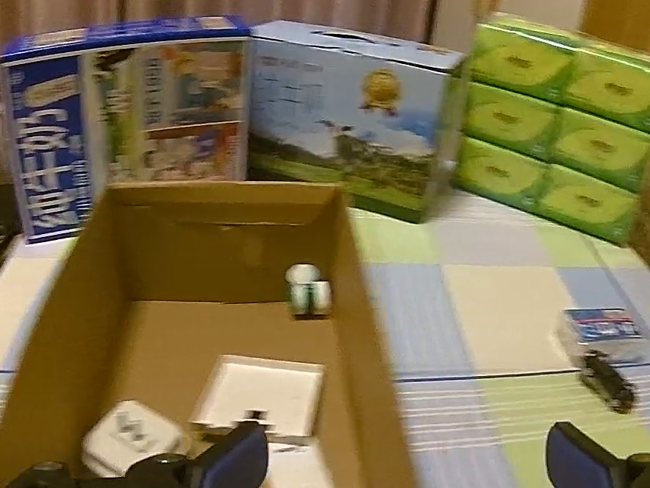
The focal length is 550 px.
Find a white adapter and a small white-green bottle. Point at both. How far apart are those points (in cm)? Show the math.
White adapter: pixel (129, 438), depth ≈ 33.5 cm
Small white-green bottle: pixel (309, 291), depth ≈ 50.6 cm
Offset across the image ≈ 14.3 cm
Depth offset = 50.6 − 33.5 = 17.1 cm
Distance = √(offset across the image² + depth offset²) = √(14.3² + 17.1²) = 22.3 cm
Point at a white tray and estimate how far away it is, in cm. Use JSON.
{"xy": [265, 394], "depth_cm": 41.6}
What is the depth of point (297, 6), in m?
1.361
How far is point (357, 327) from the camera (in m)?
0.388
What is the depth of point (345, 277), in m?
0.447
